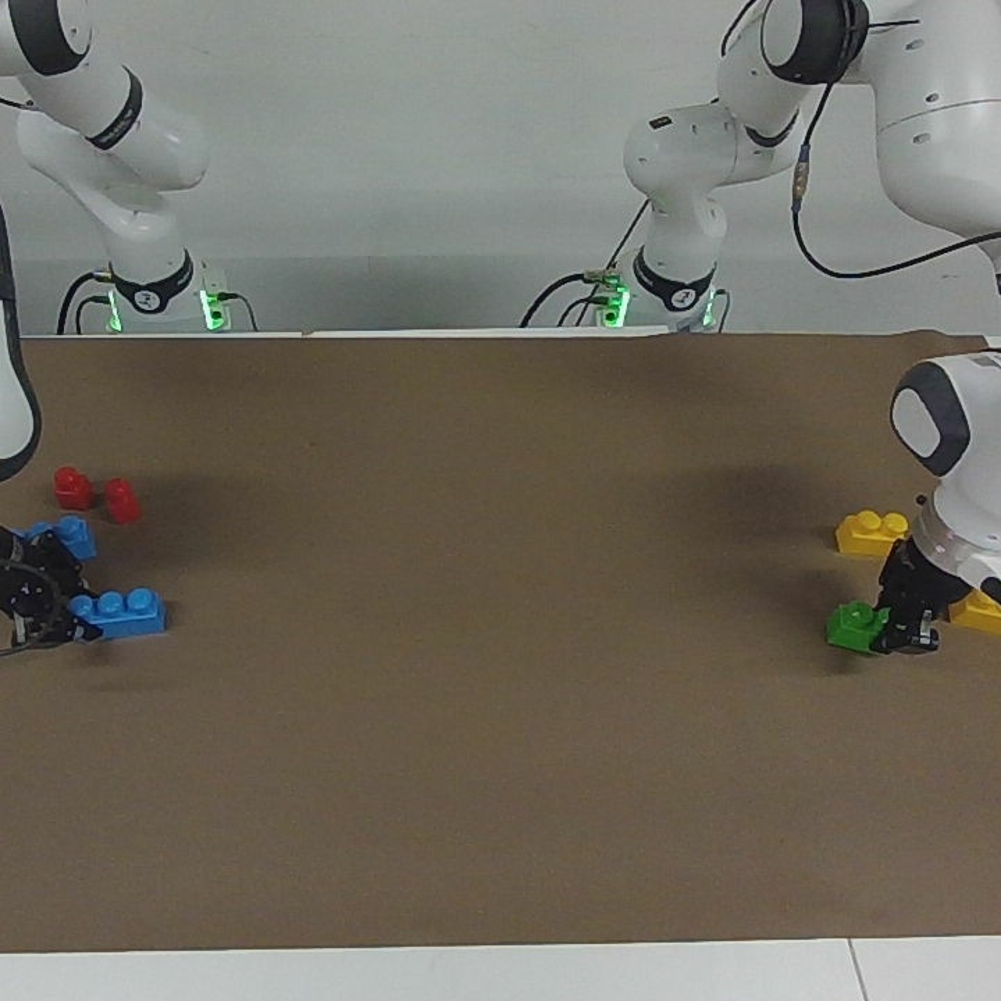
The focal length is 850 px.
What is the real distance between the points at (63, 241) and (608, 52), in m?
1.168
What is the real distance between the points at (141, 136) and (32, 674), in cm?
65.8
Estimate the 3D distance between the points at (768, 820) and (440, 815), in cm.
32.9
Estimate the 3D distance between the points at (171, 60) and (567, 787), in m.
1.395
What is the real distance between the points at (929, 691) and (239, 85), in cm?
145.8
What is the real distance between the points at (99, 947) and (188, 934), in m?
0.080
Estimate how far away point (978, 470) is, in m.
0.732
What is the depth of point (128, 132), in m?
1.046
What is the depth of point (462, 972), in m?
0.772
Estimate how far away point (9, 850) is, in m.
0.826
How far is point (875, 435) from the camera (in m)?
1.144
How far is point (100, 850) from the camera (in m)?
0.828
